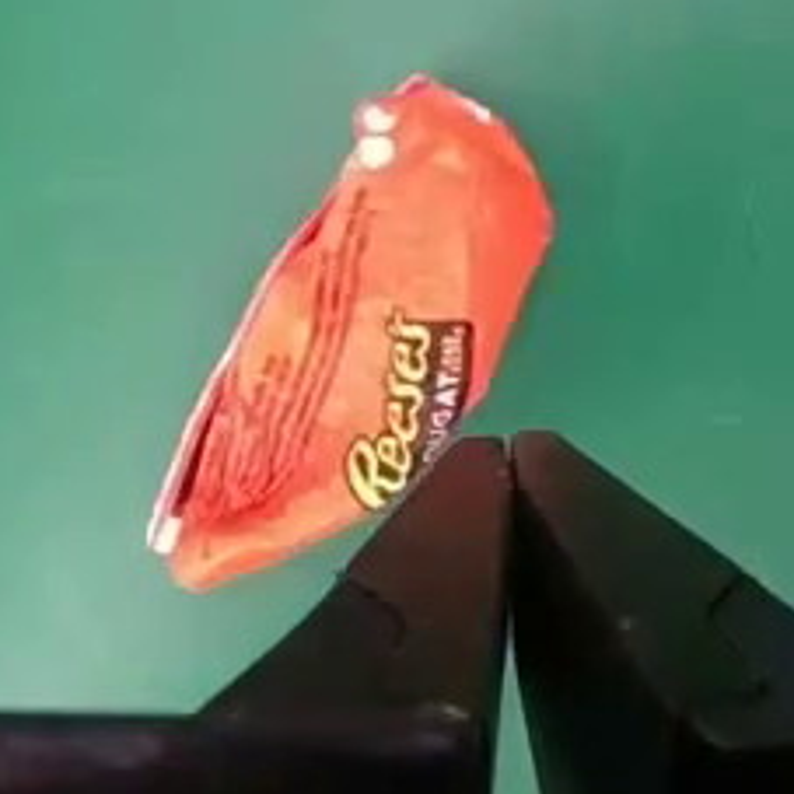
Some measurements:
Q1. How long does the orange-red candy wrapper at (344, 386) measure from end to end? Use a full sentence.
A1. A ruler laid along the orange-red candy wrapper at (344, 386) would read about 2.8 in.

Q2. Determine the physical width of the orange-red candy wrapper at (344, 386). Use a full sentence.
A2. To fit around the orange-red candy wrapper at (344, 386), the fingers should spread 1.3 in.

